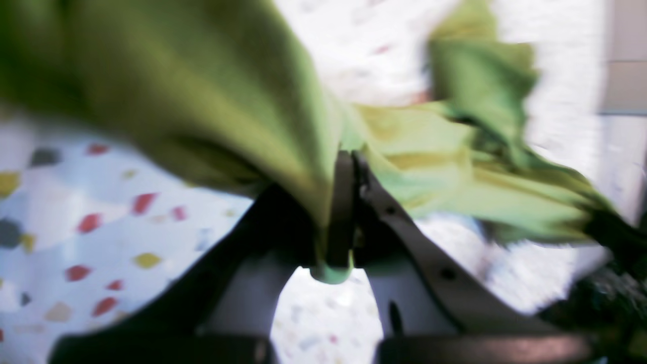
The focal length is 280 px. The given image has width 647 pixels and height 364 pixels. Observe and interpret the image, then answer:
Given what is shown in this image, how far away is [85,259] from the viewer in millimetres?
139

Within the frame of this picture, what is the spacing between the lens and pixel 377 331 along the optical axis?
0.280 m

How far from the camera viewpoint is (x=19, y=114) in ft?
0.382

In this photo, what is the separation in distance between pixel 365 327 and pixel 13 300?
0.249 m

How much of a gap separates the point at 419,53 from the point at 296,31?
0.386 feet

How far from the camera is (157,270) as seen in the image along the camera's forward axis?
15.8 cm

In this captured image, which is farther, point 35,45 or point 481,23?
point 481,23

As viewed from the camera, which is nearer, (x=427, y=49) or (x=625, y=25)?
(x=427, y=49)

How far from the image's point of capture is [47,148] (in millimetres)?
123

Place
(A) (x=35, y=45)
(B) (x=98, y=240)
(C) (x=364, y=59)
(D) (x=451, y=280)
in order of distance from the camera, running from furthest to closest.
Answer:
(C) (x=364, y=59) > (B) (x=98, y=240) > (A) (x=35, y=45) > (D) (x=451, y=280)

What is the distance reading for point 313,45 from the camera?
0.615ft

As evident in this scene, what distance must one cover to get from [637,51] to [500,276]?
0.470 meters

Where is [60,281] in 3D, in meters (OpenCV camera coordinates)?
(-0.134, 0.048, 0.135)

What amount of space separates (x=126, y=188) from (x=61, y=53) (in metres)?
0.065

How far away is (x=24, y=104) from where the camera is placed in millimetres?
117

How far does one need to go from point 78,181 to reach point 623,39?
0.779 meters

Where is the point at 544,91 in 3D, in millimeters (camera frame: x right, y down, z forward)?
(305, -132, 385)

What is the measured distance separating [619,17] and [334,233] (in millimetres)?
719

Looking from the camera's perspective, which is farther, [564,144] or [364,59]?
[564,144]

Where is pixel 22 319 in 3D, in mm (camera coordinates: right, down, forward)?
(-149, 65, 129)

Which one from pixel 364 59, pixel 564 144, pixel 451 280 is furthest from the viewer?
pixel 564 144

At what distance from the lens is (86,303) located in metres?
0.142

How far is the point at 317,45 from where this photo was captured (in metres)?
0.189
